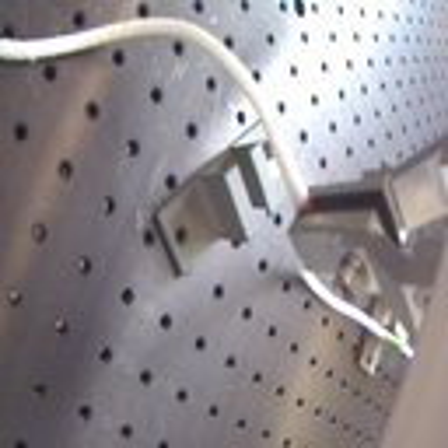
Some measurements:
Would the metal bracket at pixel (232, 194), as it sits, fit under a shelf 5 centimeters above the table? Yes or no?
Yes.
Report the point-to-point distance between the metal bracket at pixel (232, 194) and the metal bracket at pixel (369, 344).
19.5 centimeters.
